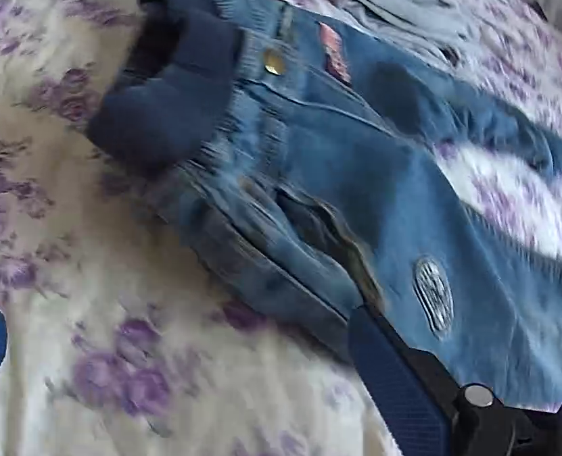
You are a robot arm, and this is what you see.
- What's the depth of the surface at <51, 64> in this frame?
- Somewhere near 218mm.
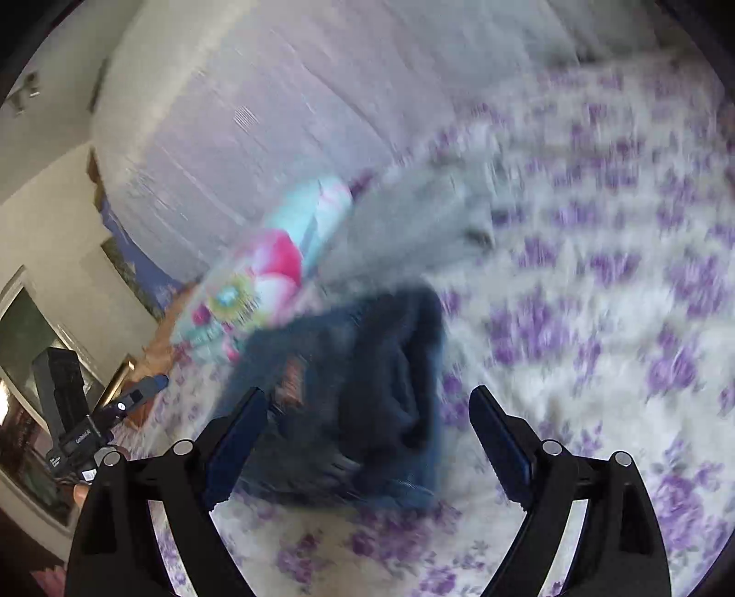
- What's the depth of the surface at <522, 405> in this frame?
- Somewhere near 147mm.
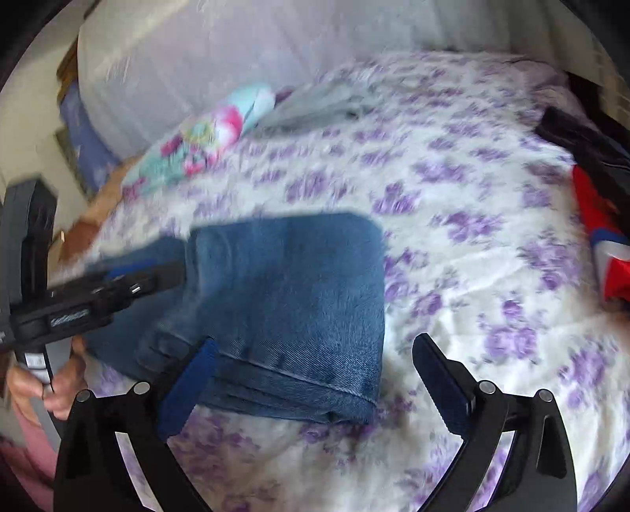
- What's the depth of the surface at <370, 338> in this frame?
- Somewhere near 122mm.
